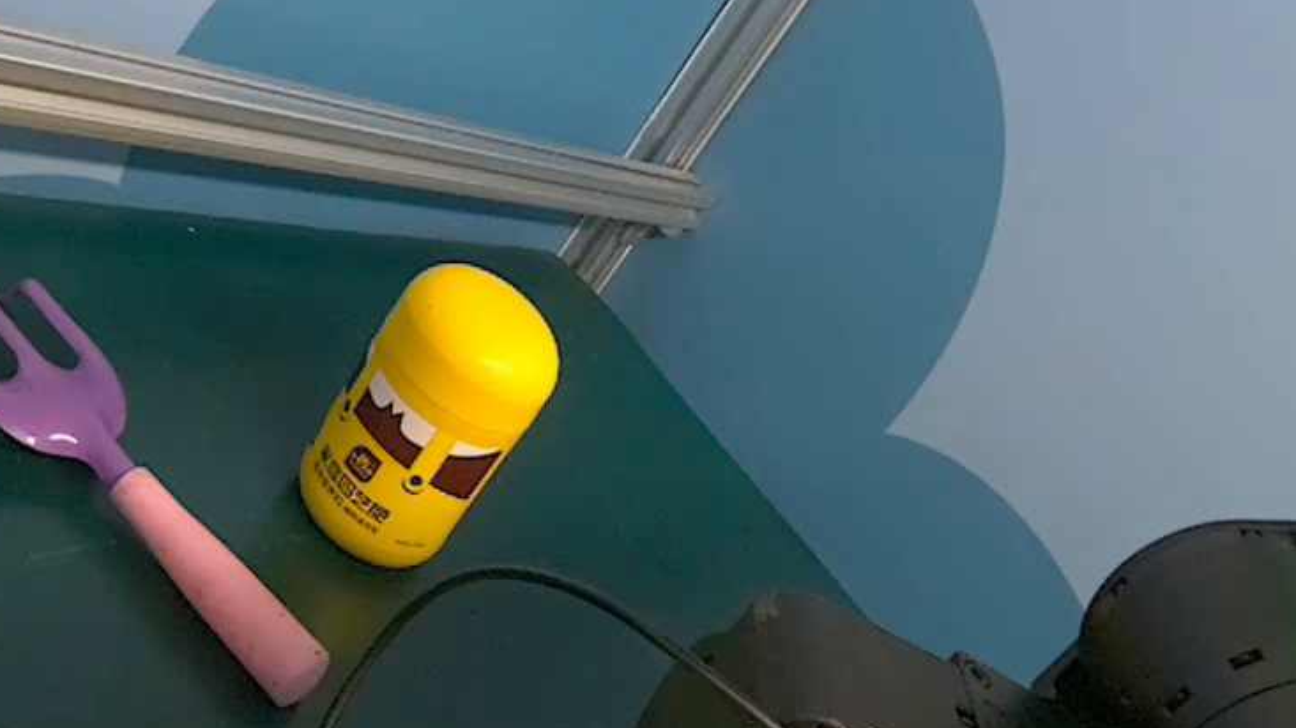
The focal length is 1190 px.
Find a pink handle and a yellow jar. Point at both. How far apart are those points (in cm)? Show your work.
Pink handle: pixel (285, 658), depth ~ 41.2 cm
Yellow jar: pixel (462, 363), depth ~ 44.8 cm
Difference in the image plane ~ 11.3 cm
Depth difference = 44.8 - 41.2 = 3.6 cm
Distance = sqrt(difference in the image plane**2 + depth difference**2) = sqrt(11.3**2 + 3.6**2) = 11.9 cm
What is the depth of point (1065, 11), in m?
0.697
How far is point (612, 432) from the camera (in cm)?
70.1
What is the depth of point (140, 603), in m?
0.416
